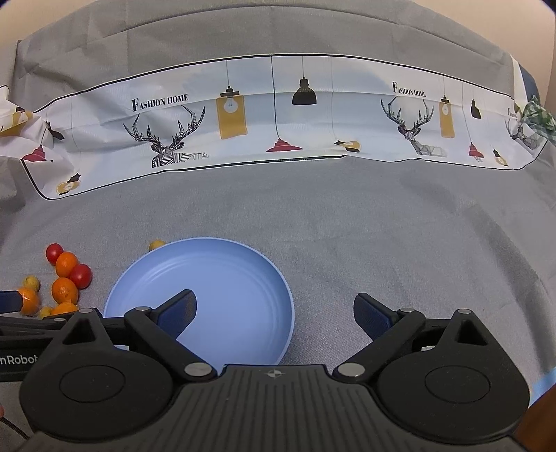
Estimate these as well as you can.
Operator: the surface at (224, 103) vs the surface at (237, 226), which is further away
Return JSON.
Robot: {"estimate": "surface at (224, 103)"}
Operator: Depth-wise, which is further back, the surface at (459, 275) or the surface at (327, 86)? Return JSON.
Robot: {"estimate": "surface at (327, 86)"}
Operator: Please compare the surface at (239, 192) and the surface at (297, 127) and say which is nearer to the camera. Return JSON.
Robot: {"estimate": "surface at (239, 192)"}
